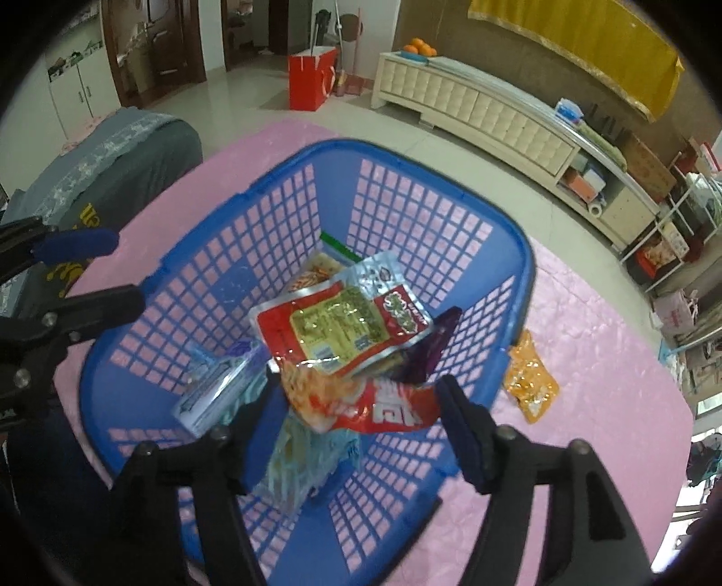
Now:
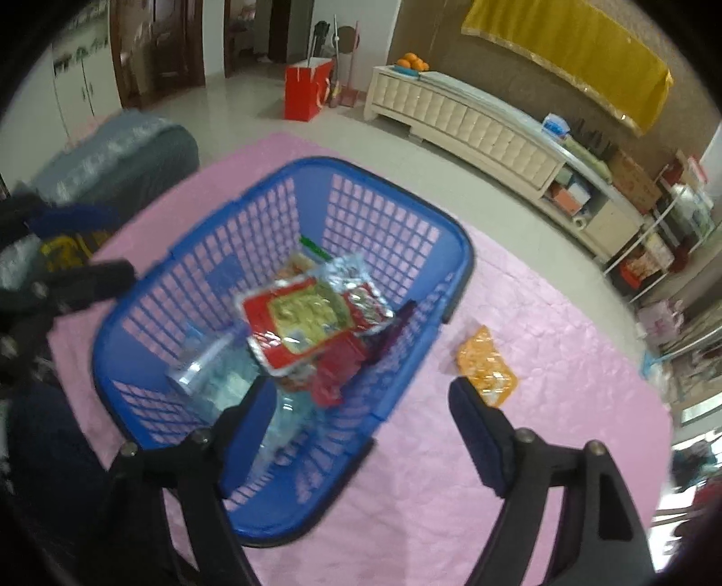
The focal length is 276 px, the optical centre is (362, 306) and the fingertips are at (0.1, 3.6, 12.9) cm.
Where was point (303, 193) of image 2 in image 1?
[325, 182]
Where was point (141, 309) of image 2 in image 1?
[131, 335]
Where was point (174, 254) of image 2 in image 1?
[167, 265]
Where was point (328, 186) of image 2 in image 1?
[355, 174]
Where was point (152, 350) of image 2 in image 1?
[151, 380]
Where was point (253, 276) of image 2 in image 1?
[268, 282]
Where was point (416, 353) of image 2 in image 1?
[489, 385]
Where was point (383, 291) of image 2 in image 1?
[419, 294]
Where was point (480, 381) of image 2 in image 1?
[523, 391]
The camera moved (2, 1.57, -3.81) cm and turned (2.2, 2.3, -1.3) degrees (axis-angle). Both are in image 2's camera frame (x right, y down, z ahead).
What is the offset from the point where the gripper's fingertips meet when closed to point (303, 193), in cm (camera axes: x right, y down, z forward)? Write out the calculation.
In image 1: (325, 182)
Lens distortion: too large to triangulate
Depth ≈ 24.1 cm
Right of the camera ≈ -5.6 cm
Down from the camera ≈ -10.7 cm
Offset = (right, down, depth) − fingertips = (-5.6, -10.7, 24.1) − (0.1, 3.6, 12.9) = (-5.7, -14.3, 11.2) cm
If I closed now, would that point be between the fingertips? no
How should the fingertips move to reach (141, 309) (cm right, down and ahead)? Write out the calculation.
In image 1: (131, 335)
Lens distortion: too large to triangulate
Depth ≈ 14.4 cm
Right of the camera ≈ -15.2 cm
Down from the camera ≈ 0.2 cm
Offset = (right, down, depth) − fingertips = (-15.2, 0.2, 14.4) − (0.1, 3.6, 12.9) = (-15.3, -3.4, 1.5) cm
If I closed now, would that point be between the fingertips? no
